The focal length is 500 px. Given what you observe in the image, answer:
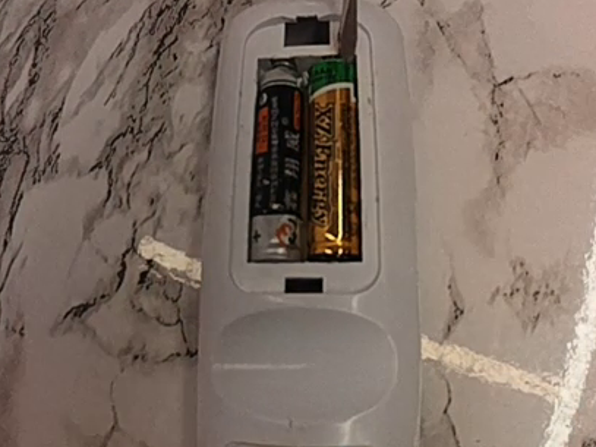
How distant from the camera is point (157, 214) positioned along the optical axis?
0.119 metres

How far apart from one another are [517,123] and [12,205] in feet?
0.453

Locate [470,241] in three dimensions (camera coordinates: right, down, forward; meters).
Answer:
(0.039, 0.004, 0.106)

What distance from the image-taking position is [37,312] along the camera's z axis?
4.60 inches

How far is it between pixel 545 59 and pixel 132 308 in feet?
0.404

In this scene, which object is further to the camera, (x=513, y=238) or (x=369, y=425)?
(x=513, y=238)

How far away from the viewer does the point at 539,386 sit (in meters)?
0.096

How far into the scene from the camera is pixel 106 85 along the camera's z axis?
13.2 centimetres

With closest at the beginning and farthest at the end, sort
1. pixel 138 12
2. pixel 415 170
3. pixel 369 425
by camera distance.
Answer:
pixel 369 425 < pixel 415 170 < pixel 138 12

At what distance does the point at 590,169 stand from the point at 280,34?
81mm

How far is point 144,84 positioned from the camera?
0.425 feet

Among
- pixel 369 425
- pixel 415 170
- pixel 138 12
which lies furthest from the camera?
pixel 138 12

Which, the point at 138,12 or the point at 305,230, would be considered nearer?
the point at 305,230

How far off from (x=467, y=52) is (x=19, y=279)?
134mm

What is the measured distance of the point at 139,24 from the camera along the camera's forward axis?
0.446ft

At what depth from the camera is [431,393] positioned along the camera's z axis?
9.9cm

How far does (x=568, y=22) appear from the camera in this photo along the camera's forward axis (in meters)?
0.117

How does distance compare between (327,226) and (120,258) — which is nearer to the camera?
(327,226)

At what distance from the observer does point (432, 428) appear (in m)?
0.097

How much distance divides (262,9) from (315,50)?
20 mm

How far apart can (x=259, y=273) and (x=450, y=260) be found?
0.143ft

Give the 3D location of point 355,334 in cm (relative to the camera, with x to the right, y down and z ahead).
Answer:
(1.0, 2.0, 8.5)

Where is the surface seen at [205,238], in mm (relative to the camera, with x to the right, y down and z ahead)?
(-19, 3, 99)
